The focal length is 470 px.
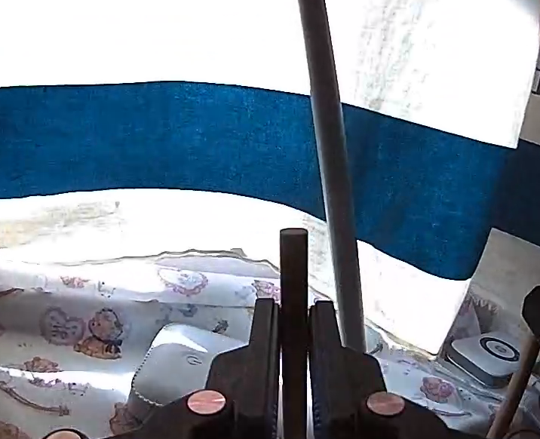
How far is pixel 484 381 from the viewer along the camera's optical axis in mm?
329

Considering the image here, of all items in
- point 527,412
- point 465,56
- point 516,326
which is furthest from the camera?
point 516,326

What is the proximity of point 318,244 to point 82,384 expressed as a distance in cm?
15.0

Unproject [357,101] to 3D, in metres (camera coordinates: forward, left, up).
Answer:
(0.213, -0.042, 0.056)

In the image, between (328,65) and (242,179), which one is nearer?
(328,65)

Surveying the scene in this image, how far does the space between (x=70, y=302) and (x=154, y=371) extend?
0.074 metres

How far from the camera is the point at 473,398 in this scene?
0.302 metres

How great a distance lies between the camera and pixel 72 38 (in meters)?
0.217

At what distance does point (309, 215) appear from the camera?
255 millimetres

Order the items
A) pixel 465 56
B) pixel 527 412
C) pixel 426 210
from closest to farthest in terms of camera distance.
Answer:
pixel 465 56 → pixel 426 210 → pixel 527 412

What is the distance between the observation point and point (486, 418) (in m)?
0.288

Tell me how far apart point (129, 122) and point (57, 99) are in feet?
0.139

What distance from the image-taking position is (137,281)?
0.908 feet

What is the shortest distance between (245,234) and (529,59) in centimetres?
18.6

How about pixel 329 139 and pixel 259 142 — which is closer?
pixel 329 139

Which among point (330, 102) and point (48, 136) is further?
point (48, 136)

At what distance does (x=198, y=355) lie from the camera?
0.250m

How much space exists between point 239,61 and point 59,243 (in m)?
0.146

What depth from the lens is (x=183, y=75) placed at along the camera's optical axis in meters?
0.241

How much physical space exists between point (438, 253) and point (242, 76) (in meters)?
0.138

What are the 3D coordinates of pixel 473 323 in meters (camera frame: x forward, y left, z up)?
(0.404, -0.192, -0.101)

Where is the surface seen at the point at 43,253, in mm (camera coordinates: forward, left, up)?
(249, 133, -21)

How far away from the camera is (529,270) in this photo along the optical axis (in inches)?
10.82
